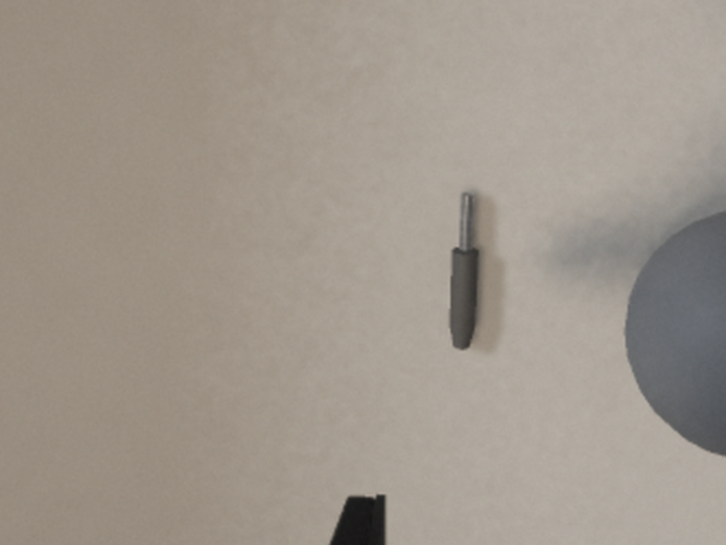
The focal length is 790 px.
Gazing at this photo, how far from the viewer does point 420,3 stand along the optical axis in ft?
0.713

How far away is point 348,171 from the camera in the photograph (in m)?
0.236

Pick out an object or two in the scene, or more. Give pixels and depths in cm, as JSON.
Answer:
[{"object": "plug", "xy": [464, 279], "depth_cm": 23.3}]

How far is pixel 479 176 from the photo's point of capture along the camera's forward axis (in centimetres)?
23.1

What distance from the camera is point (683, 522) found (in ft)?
0.853

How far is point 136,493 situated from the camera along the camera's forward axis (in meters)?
0.282

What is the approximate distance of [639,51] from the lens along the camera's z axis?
21.3 cm

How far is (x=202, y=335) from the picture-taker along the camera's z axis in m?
0.259

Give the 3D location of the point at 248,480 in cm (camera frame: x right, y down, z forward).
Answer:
(-3.8, 7.0, 27.5)

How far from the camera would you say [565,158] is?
22.6 centimetres
